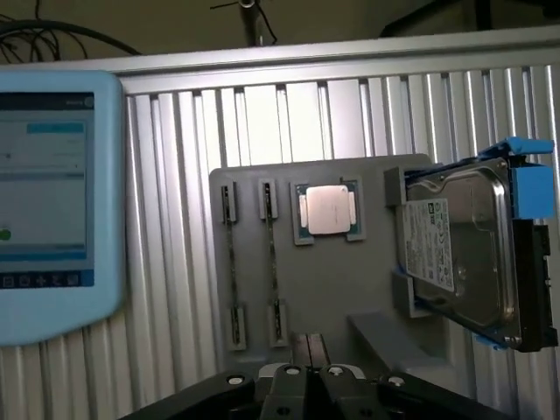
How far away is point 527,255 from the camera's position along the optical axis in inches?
6.79

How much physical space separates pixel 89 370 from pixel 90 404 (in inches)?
1.22

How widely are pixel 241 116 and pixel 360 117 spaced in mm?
114

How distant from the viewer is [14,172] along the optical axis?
28.7 centimetres

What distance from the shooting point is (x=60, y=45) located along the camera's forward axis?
1.202m

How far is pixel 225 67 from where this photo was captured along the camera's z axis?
0.328m

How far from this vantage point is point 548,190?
0.169m

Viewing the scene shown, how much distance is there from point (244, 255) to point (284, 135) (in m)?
0.119

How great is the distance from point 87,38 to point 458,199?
1.410 meters

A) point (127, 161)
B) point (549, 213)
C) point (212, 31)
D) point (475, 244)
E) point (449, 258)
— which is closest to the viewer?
point (549, 213)

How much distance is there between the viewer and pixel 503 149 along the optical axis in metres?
0.177

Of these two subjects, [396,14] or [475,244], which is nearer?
[475,244]

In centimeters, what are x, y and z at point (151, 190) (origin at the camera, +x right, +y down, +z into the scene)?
(-12.0, -2.2, 32.3)

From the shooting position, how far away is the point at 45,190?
0.288 meters

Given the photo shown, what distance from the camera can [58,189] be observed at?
0.288 meters

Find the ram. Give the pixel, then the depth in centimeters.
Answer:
(272, 263), 31.7 centimeters

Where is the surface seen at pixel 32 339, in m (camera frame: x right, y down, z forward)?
(-0.201, 0.102, 0.277)

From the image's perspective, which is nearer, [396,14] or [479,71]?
[479,71]
